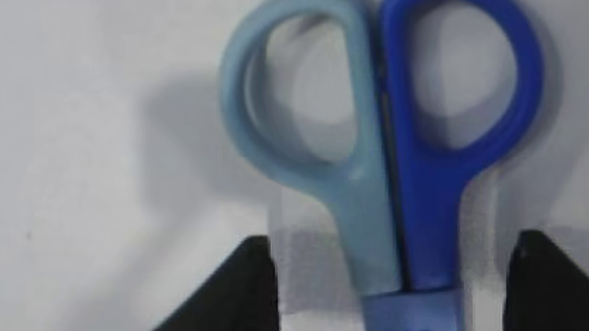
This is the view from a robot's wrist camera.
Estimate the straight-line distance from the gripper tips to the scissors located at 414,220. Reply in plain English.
Distance from the fingertips to the scissors located at 414,220: 0.8 cm.
